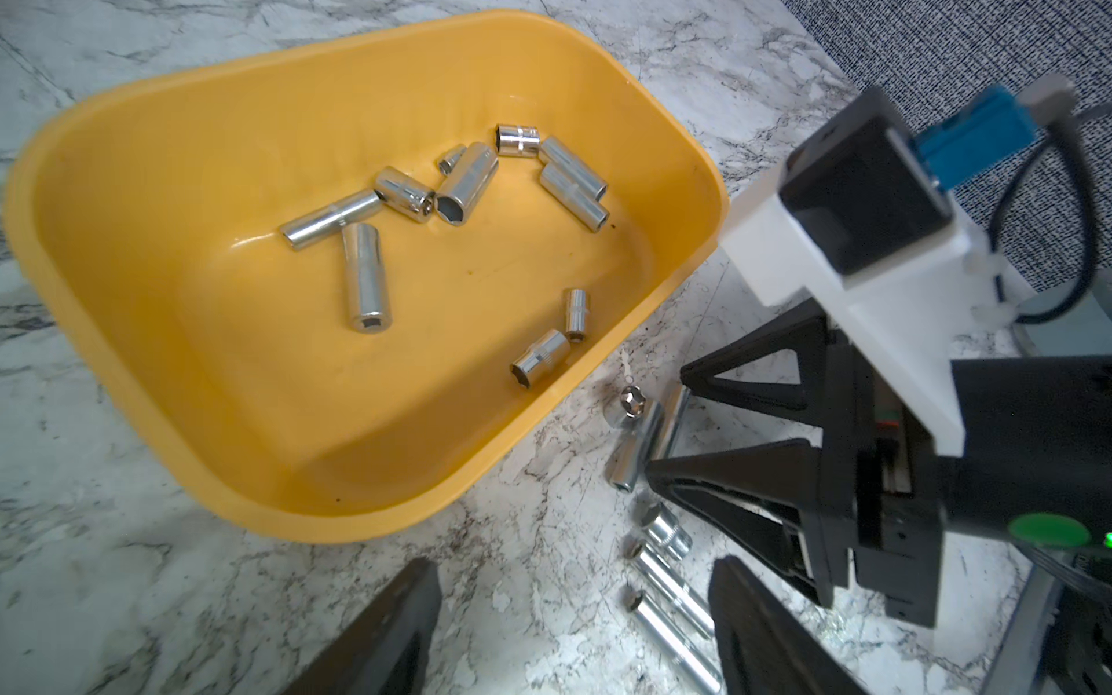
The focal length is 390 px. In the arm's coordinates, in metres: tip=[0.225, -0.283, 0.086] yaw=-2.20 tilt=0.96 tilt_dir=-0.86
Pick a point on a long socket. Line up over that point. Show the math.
Long socket: pixel (685, 655)
Spot straight below the gripper: (509, 567)
Gap right in the picture ≈ 0.072 m
Gap up in the picture ≈ -0.029 m
Picture right, in the arm's axes = (cos(yaw), sin(yaw)) = (cos(-2.20), sin(-2.20)) = (-0.589, -0.808)
Picture up, in the arm's axes = (-sin(yaw), cos(yaw)) = (0.808, -0.589)
Move = gap right * picture right + gap up * picture up = 0.072 * (-0.589, -0.808) + (-0.029) * (0.808, -0.589) = (-0.066, -0.041) m
Goal = tip + move = (0.225, -0.283) + (-0.066, -0.041) = (0.159, -0.324) m
Length of the move = sqrt((-0.066)^2 + (-0.041)^2) = 0.078 m
Lined up before moving (within 0.02 m)? 0.078 >= 0.02, so no
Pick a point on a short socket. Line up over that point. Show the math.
Short socket: pixel (403, 191)
Spot straight below the gripper: (509, 567)
Gap right in the picture ≈ -0.067 m
Gap up in the picture ≈ 0.155 m
Picture right, in the arm's axes = (cos(yaw), sin(yaw)) = (cos(-2.20), sin(-2.20)) = (-0.589, -0.808)
Picture up, in the arm's axes = (-sin(yaw), cos(yaw)) = (0.808, -0.589)
Move = gap right * picture right + gap up * picture up = -0.067 * (-0.589, -0.808) + 0.155 * (0.808, -0.589) = (0.165, -0.037) m
Goal = tip + move = (0.225, -0.283) + (0.165, -0.037) = (0.390, -0.320) m
Length of the move = sqrt(0.165^2 + (-0.037)^2) = 0.169 m
Lined up before moving (within 0.02 m)? 0.169 >= 0.02, so no
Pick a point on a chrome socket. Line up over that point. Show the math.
Chrome socket: pixel (353, 208)
Spot straight below the gripper: (509, 567)
Gap right in the picture ≈ -0.087 m
Gap up in the picture ≈ 0.143 m
Picture right, in the arm's axes = (cos(yaw), sin(yaw)) = (cos(-2.20), sin(-2.20)) = (-0.589, -0.808)
Picture up, in the arm's axes = (-sin(yaw), cos(yaw)) = (0.808, -0.589)
Move = gap right * picture right + gap up * picture up = -0.087 * (-0.589, -0.808) + 0.143 * (0.808, -0.589) = (0.167, -0.014) m
Goal = tip + move = (0.225, -0.283) + (0.167, -0.014) = (0.392, -0.297) m
Length of the move = sqrt(0.167^2 + (-0.014)^2) = 0.168 m
Lined up before moving (within 0.02 m)? 0.168 >= 0.02, so no
